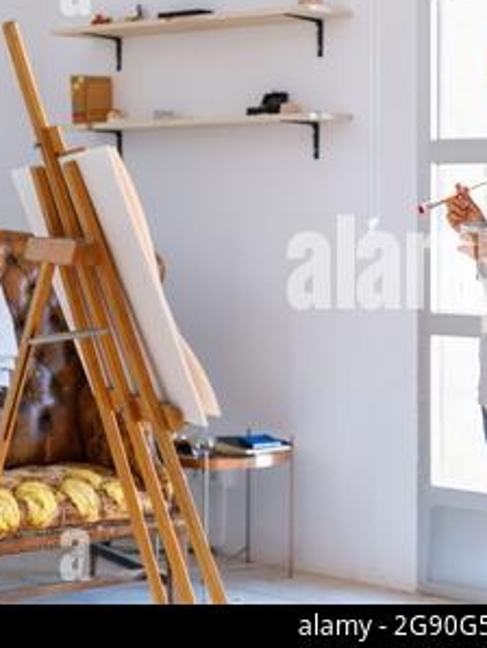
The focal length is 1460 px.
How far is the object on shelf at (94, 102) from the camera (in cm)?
490.2
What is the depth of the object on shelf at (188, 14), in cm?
465.0
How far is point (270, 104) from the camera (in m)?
4.45
